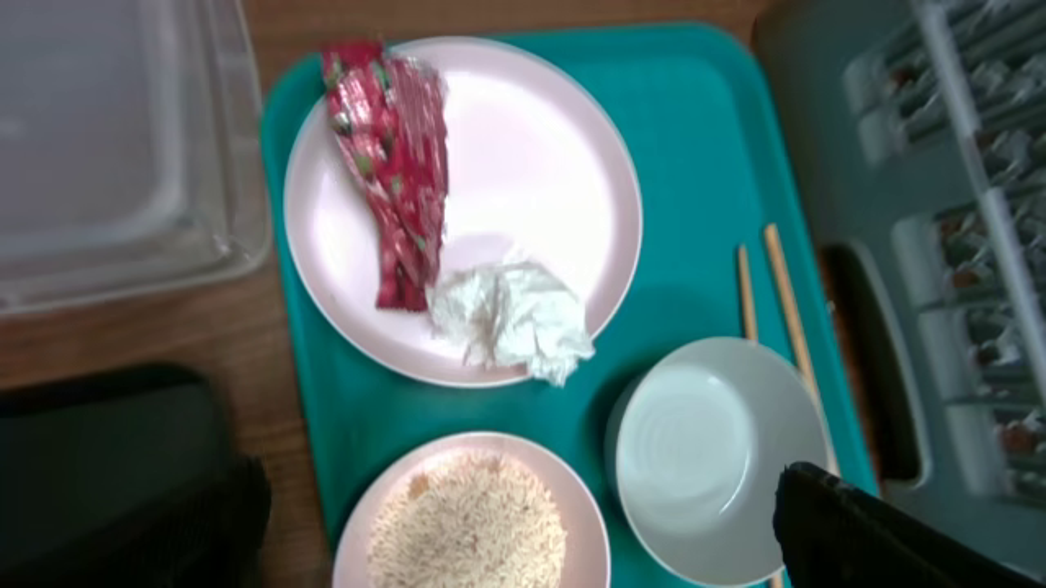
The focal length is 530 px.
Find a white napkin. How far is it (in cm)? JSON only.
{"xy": [507, 311], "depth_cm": 25.3}
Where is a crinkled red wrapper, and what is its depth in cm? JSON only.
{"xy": [383, 87], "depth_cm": 25.8}
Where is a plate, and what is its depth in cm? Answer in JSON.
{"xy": [543, 201], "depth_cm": 30.2}
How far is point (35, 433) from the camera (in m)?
0.24
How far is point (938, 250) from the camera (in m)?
0.28
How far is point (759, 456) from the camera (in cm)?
30.6
